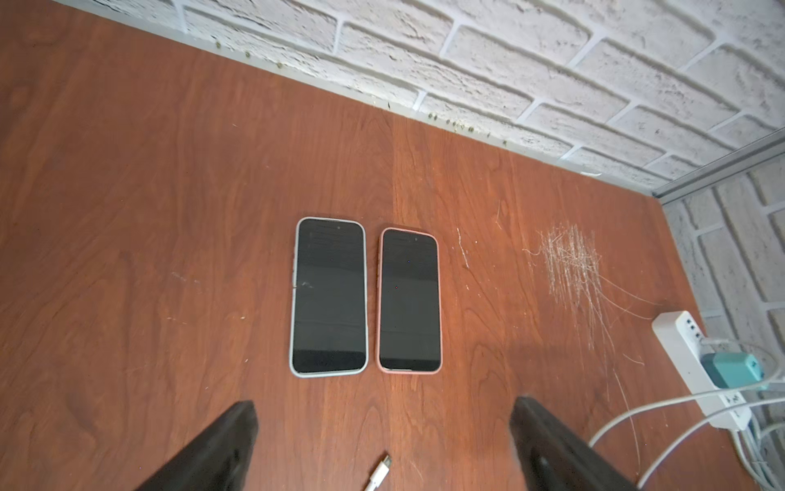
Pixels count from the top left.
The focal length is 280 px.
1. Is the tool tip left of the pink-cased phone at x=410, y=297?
Yes
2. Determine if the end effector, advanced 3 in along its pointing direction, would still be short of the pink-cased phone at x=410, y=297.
Yes
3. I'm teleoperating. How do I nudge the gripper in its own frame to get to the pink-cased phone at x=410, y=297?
Right: 1.0 in / down: 3.8 in / forward: 7.6 in
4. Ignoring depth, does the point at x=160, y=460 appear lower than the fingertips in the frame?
Yes
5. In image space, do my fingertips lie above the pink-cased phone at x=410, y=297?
No
